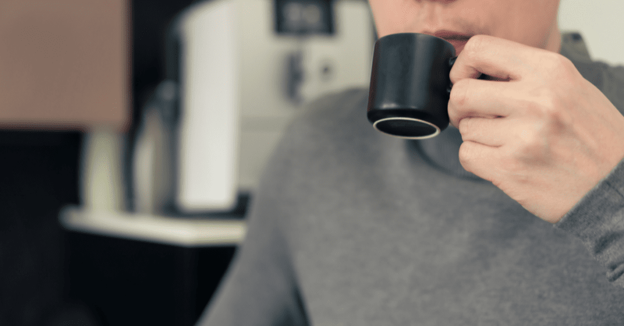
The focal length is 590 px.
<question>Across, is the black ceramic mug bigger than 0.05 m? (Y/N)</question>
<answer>Y</answer>
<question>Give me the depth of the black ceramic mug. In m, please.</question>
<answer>0.373 m</answer>
